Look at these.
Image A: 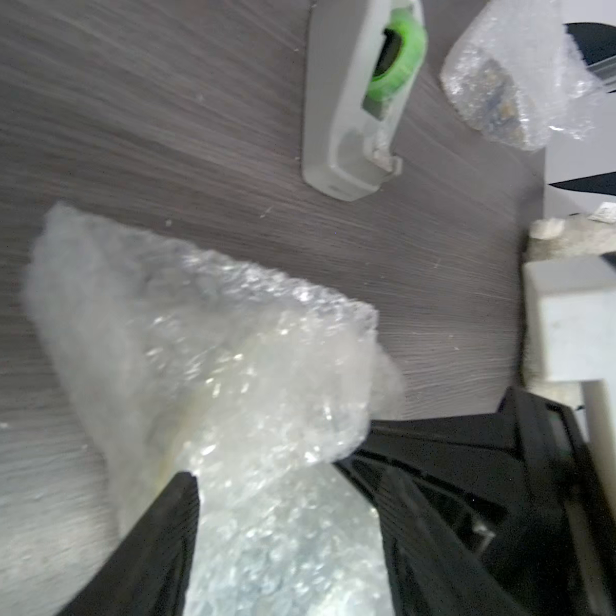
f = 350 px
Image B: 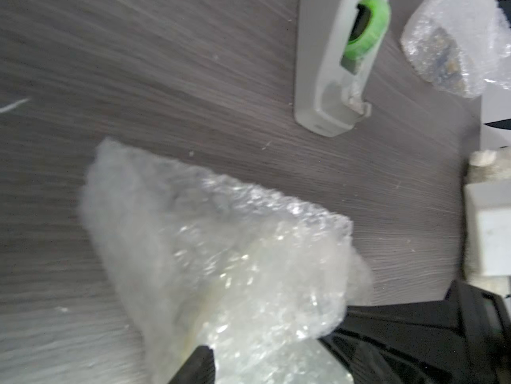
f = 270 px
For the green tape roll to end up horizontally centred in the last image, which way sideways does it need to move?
left

